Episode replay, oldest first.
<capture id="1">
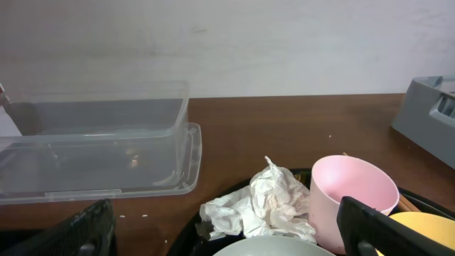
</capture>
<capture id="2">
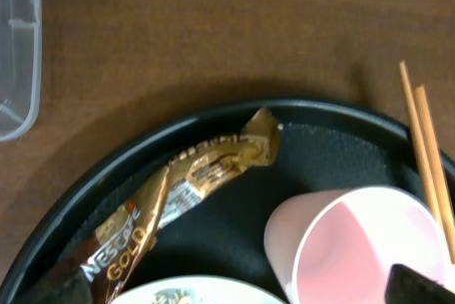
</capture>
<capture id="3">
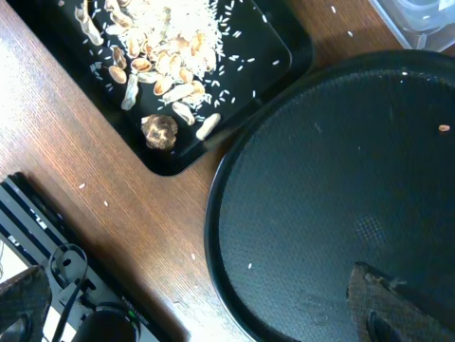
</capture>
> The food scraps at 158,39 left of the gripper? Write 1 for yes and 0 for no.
1
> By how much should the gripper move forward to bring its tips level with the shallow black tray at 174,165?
22.7cm.
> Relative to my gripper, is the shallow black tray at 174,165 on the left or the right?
Left.
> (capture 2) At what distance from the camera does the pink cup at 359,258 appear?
19.7cm.
